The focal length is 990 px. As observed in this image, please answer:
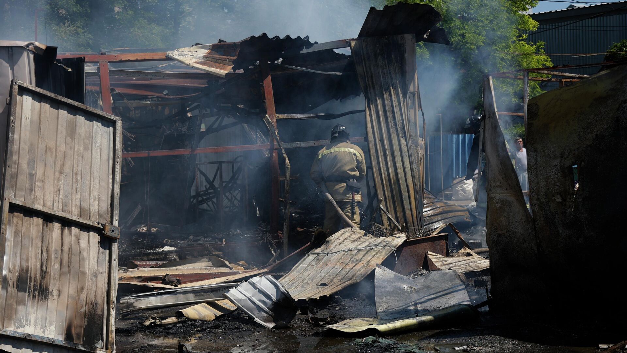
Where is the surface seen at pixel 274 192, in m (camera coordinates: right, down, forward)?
(-0.69, 0.27, 17.47)

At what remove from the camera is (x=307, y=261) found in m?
13.8

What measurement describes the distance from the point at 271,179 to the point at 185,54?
3.22 meters

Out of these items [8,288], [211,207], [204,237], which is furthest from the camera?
[211,207]

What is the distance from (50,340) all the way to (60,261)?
2.16ft

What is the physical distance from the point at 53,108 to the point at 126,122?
14034 millimetres

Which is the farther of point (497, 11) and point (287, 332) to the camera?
point (497, 11)

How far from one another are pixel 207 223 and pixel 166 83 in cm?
318

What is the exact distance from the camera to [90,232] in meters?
7.98

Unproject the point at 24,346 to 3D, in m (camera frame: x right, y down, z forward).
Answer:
(-1.99, 1.18, 6.83)

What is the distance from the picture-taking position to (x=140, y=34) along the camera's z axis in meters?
41.8

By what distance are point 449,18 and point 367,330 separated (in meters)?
21.8

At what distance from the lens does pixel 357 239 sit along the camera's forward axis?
46.7 ft

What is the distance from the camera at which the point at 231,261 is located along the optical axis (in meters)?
18.0

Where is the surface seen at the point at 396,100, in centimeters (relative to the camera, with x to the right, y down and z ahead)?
(146, -133, 1736)

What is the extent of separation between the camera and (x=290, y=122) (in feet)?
69.7

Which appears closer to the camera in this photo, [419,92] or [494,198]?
[494,198]

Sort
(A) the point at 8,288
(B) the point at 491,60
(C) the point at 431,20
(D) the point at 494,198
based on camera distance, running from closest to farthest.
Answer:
(A) the point at 8,288
(D) the point at 494,198
(C) the point at 431,20
(B) the point at 491,60

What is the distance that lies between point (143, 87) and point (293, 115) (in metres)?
5.23

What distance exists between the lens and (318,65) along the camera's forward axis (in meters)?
18.3

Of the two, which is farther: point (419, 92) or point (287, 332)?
point (419, 92)

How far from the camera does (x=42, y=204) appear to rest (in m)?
7.23

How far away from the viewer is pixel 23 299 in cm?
690
